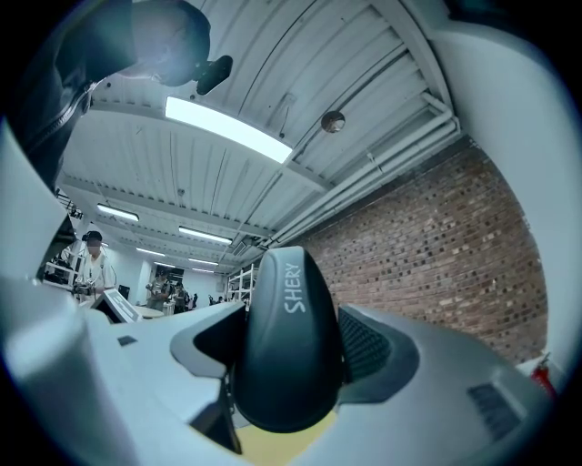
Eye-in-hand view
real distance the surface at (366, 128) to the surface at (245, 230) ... 2.73 meters
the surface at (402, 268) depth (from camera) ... 1.17 meters
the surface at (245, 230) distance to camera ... 2.88 meters
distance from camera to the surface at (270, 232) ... 3.22 meters
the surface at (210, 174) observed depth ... 1.69 meters
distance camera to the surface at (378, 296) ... 1.30 meters
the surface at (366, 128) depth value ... 1.19 meters
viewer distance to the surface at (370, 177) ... 1.37 meters
